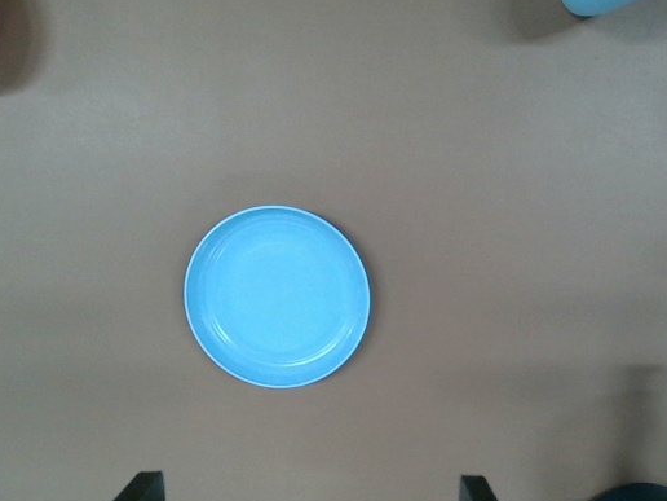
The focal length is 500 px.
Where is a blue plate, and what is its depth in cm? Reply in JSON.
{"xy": [277, 295], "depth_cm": 55.1}
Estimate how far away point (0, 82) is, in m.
0.515
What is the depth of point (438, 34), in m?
0.488
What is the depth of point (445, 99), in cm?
50.1
